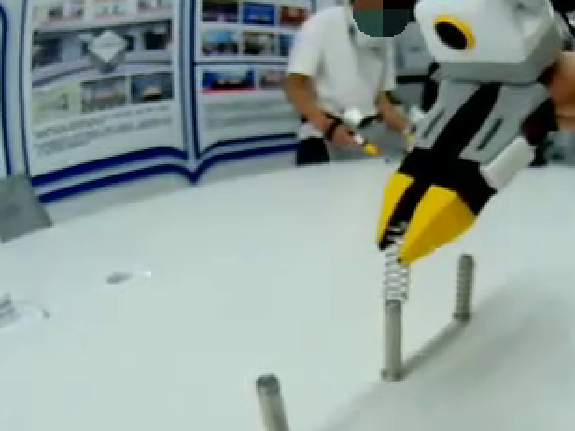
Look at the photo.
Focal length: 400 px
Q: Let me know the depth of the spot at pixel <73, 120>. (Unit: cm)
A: 185.8 cm
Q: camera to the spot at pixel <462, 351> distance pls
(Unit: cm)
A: 26.3 cm
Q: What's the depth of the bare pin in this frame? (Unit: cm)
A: 17.2 cm
